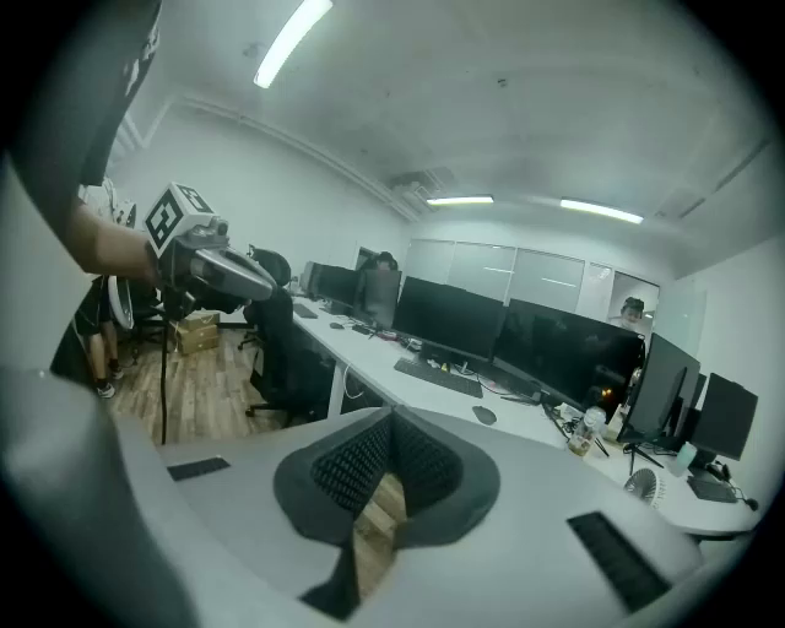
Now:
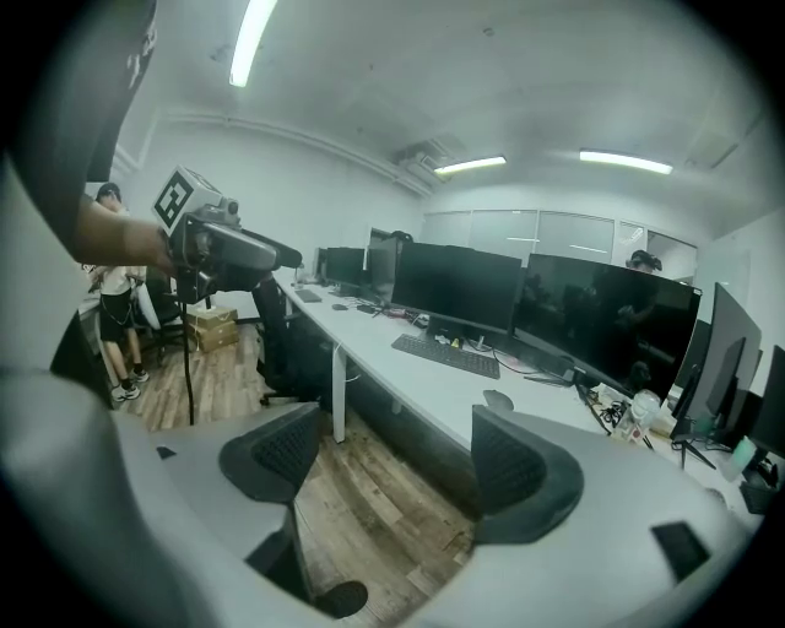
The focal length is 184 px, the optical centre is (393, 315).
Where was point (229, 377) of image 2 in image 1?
[211, 384]
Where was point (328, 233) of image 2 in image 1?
[318, 247]
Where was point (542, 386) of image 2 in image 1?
[515, 405]
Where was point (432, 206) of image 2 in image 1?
[419, 232]
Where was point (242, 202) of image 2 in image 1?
[238, 204]
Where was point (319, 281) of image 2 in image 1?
[308, 294]
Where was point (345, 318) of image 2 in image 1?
[345, 338]
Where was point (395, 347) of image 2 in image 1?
[398, 370]
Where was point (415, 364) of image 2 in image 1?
[416, 385]
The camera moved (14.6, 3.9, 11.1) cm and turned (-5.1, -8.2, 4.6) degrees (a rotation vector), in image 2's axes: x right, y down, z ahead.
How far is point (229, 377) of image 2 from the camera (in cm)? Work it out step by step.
Same point in image 1: (211, 384)
Lens distortion: too large to triangulate
Estimated depth ≈ 132.6 cm
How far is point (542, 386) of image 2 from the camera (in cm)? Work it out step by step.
Same point in image 1: (515, 405)
Lens distortion: too large to triangulate
Estimated depth ≈ 54.1 cm
